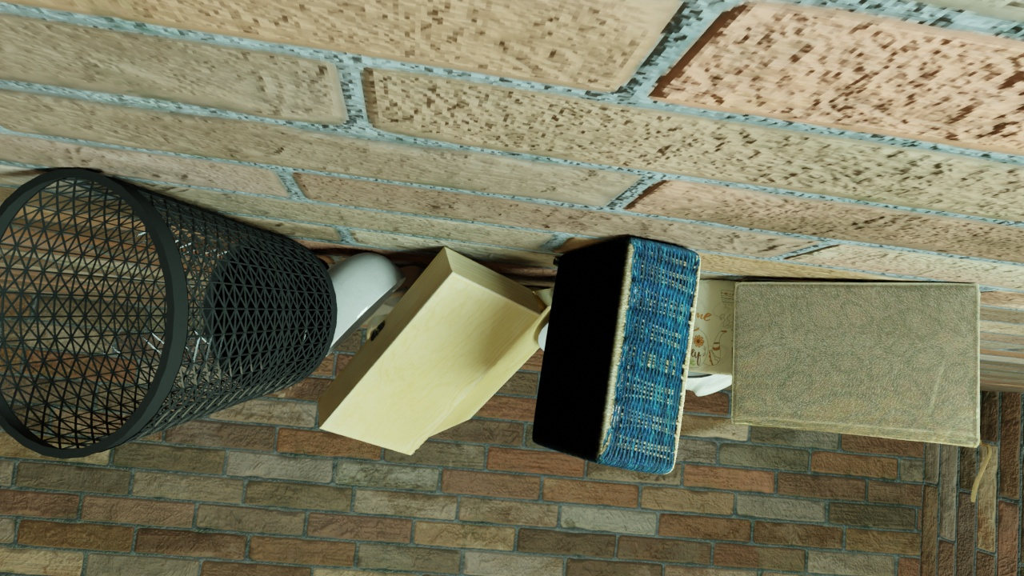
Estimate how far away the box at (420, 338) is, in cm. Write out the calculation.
Opposite edges: (504, 275), (359, 441)
Actual size: about 25.4 cm
Size in the image = sqrt((504 - 359)^2 + (441 - 275)^2) = 220 px
Focal length: about 730 px
Depth = focal length * actual size / size in the image = 730 * 25.4 / 220 = 84.3 cm
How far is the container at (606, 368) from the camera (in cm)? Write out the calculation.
Opposite edges: (636, 237), (602, 464)
Actual size: about 20.2 cm
Size in the image = sqrt((636 - 602)^2 + (464 - 237)^2) = 230 px
Depth = focal length * actual size / size in the image = 730 * 20.2 / 230 = 64.1 cm
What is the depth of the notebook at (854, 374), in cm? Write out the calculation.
Opposite edges: (733, 364), (979, 364)
Actual size: about 23.1 cm
Size in the image = 979 - 733 = 246 px
Depth = focal length * actual size / size in the image = 730 * 23.1 / 246 = 68.5 cm
